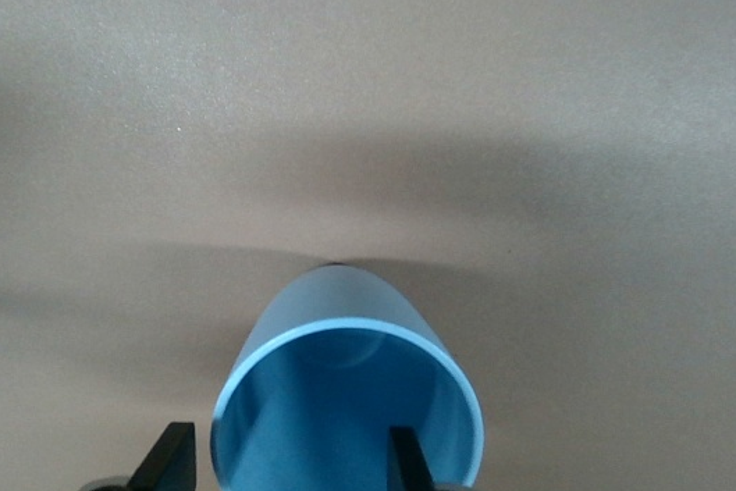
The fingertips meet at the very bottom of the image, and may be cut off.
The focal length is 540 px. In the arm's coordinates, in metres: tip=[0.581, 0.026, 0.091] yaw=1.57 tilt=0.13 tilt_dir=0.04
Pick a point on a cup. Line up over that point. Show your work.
Cup: at (341, 347)
Going straight down, the gripper lands at: (300, 363)
Error right in the picture ≈ 0.019 m
Error up in the picture ≈ 0.004 m
Picture right, in the arm's axes = (cos(yaw), sin(yaw)) = (cos(1.57), sin(1.57)) = (0.001, 1.000)
Picture up, in the arm's axes = (-sin(yaw), cos(yaw)) = (-1.000, 0.001)
Move = error right * picture right + error up * picture up = 0.019 * (0.001, 1.000) + 0.004 * (-1.000, 0.001) = (-0.004, 0.019) m
Target = tip + move = (0.581, 0.026) + (-0.004, 0.019) = (0.577, 0.045) m
Distance to move = sqrt((-0.004)^2 + 0.019^2) = 0.019 m
Lined up before the move (within 0.02 m)? 0.019 < 0.02, so yes
